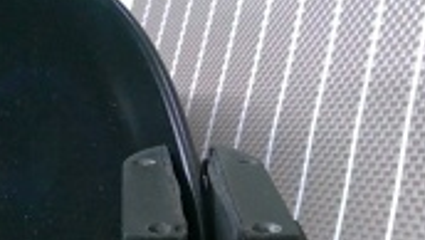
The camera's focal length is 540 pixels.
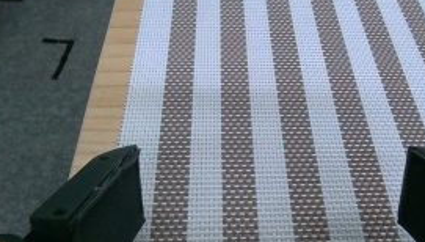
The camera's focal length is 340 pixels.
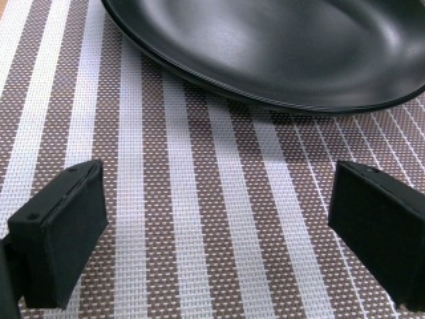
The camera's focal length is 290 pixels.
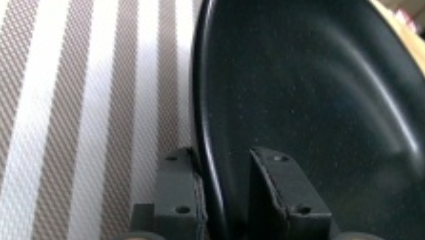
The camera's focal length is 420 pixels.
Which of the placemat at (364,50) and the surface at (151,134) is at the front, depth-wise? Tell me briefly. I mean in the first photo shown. The surface at (151,134), I think.
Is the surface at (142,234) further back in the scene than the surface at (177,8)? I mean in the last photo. no
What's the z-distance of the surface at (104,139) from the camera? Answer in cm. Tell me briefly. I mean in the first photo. Its depth is about 14.2 cm.
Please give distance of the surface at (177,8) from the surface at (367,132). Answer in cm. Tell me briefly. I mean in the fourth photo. My estimate is 11.9 cm.
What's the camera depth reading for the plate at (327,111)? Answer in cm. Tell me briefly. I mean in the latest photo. The plate at (327,111) sits about 20.8 cm away.
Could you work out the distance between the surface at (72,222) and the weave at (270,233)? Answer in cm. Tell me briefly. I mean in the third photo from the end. Estimated: 6.2 cm.
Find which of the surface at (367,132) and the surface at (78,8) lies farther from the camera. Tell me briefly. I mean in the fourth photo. The surface at (367,132) is further.
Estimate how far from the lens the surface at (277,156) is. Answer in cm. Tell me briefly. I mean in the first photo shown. I'd estimate 15.8 cm.
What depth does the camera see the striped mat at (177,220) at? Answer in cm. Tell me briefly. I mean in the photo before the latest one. Its depth is about 11.6 cm.
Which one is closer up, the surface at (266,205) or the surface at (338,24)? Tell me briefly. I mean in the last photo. The surface at (266,205), I think.
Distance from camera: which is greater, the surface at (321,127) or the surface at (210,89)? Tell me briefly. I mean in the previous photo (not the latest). The surface at (321,127), I'd say.
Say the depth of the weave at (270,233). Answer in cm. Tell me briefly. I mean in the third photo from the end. The weave at (270,233) sits about 10.4 cm away.
